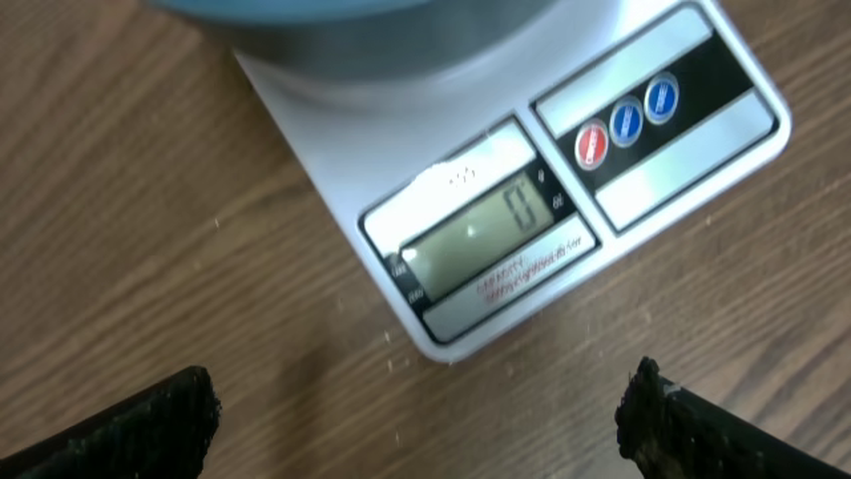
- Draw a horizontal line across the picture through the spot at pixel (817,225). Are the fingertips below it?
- Yep.
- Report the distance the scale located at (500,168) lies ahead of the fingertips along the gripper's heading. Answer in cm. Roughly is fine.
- It's 8 centimetres.
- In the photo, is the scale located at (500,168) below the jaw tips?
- Nope.
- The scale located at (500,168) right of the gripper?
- yep
